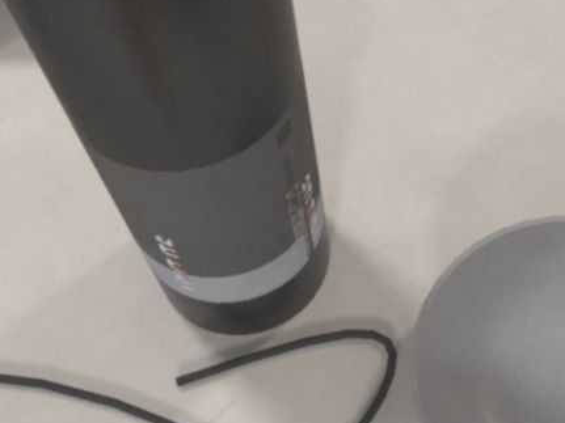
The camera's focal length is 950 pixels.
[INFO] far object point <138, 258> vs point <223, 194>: point <138, 258>
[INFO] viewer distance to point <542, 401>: 425 mm
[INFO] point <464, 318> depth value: 436 mm
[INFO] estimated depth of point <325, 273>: 469 mm
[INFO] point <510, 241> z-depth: 437 mm
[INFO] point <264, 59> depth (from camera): 300 mm
